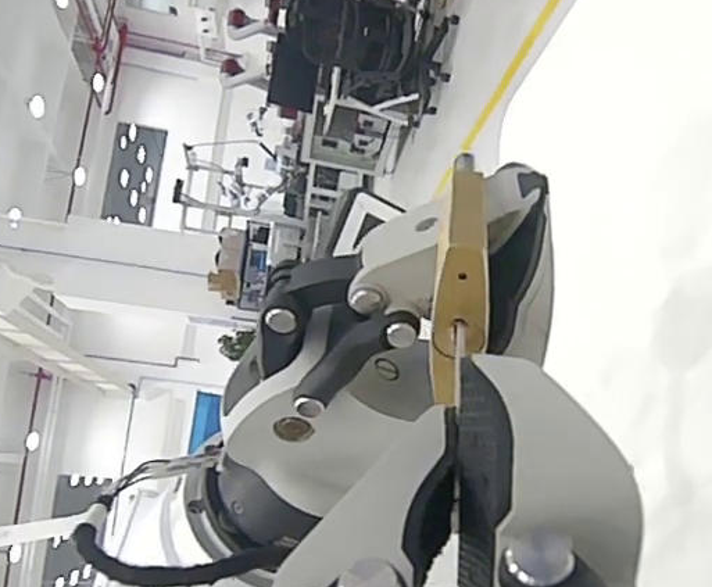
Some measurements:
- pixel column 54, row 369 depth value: 6.12 metres
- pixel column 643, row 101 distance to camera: 0.37 metres
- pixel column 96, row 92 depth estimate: 6.66 metres
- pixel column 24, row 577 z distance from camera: 5.64 metres
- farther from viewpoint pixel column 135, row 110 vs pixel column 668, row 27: Pixel column 135, row 110
